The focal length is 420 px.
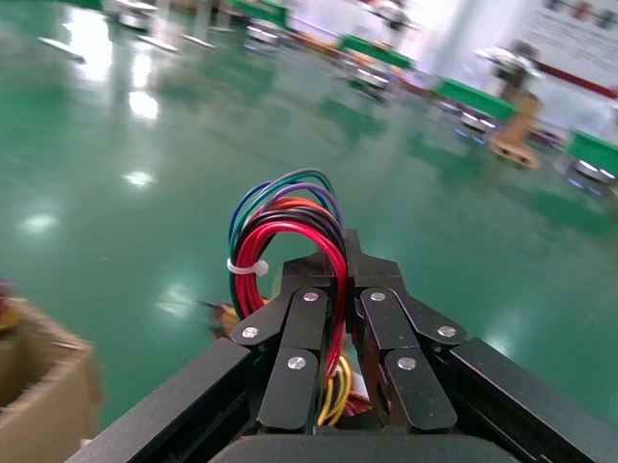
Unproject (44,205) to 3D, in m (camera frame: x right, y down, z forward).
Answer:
(-1.158, -0.112, 1.835)

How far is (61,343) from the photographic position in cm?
39.7

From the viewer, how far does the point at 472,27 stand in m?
5.19

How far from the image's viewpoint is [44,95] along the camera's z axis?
2720 mm

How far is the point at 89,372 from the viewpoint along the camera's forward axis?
407 millimetres

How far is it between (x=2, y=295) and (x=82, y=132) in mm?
2368

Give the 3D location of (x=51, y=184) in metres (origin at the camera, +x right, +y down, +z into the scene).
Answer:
(-1.214, -0.221, 1.975)

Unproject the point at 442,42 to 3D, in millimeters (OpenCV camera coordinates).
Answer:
(1705, -2408, 5372)

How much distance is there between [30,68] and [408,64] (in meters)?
4.28

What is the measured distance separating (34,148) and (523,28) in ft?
17.37

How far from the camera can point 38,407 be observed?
0.35m

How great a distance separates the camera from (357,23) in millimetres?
5634

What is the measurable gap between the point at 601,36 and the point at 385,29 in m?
2.48

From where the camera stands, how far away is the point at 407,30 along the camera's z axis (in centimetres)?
544.5

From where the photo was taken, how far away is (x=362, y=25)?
5.63 metres

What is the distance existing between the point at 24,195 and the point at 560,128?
5.63 meters

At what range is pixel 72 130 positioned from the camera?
7.954ft
